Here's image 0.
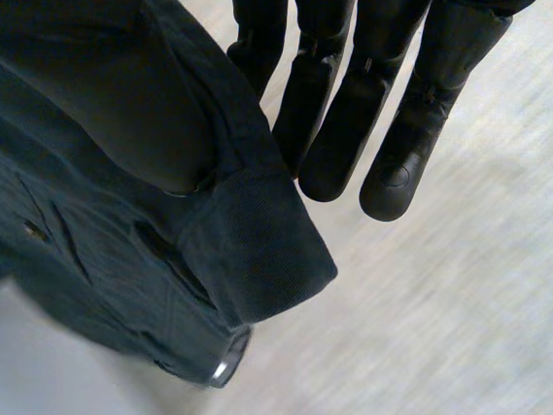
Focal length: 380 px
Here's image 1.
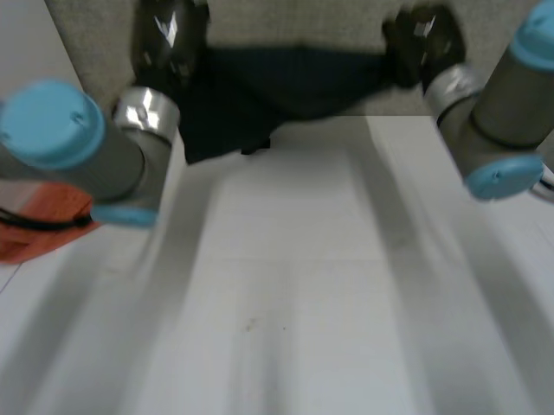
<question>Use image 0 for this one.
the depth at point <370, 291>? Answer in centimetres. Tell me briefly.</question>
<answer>Roughly 50.0 cm from the viewpoint.</answer>
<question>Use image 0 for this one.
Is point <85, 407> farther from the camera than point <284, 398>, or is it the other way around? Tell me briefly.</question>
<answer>Point <284, 398>.</answer>
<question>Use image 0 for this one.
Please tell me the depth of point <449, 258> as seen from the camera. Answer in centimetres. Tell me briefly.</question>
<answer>The camera is 49.1 cm from point <449, 258>.</answer>
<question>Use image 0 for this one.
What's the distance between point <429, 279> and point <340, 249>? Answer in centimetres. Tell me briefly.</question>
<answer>Around 11.7 cm.</answer>
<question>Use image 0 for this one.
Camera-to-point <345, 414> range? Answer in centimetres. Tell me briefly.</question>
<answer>47.9 cm from the camera.</answer>
